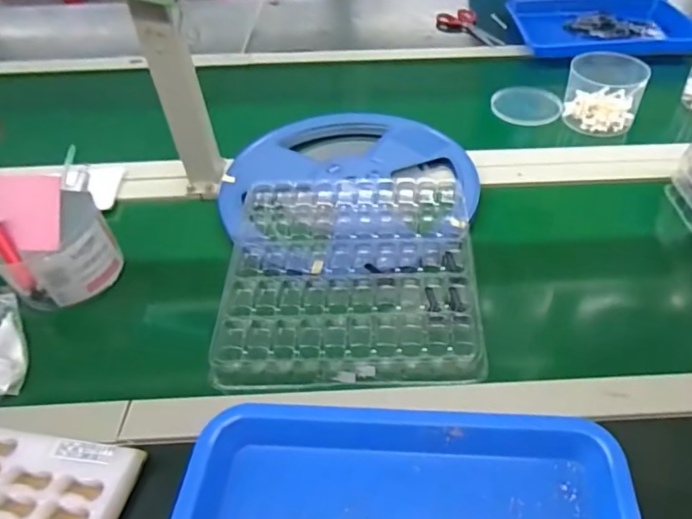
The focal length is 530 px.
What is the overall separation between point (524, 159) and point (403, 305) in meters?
0.322

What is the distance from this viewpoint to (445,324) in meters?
0.507

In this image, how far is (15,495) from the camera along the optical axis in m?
0.432

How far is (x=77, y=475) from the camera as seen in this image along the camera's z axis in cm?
43.3

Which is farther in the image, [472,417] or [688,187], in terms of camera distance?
[688,187]

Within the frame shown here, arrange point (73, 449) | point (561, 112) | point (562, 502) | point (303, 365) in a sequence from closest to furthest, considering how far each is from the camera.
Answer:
point (562, 502) < point (73, 449) < point (303, 365) < point (561, 112)

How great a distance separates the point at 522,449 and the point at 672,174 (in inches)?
17.42

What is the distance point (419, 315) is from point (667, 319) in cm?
59.7

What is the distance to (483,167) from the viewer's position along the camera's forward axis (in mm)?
703

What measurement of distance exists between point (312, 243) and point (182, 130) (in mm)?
213

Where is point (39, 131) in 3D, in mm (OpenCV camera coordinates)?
(-482, -203, 922)

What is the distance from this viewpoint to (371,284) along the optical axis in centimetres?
54.3

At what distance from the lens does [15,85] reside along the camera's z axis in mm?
894

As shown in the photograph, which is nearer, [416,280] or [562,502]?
[562,502]

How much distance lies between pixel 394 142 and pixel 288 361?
363mm

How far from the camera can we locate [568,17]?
40.65 inches

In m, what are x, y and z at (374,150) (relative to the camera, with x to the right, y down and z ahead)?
(0.043, -0.147, 0.729)

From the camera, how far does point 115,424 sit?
48.0 cm

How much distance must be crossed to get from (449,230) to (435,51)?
0.593 metres

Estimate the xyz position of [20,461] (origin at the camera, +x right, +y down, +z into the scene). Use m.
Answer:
(-0.253, 0.160, 0.447)

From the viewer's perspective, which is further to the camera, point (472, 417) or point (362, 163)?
point (362, 163)

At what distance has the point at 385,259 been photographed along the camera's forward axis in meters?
0.566

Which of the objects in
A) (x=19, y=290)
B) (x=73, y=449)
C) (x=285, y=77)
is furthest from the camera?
(x=285, y=77)
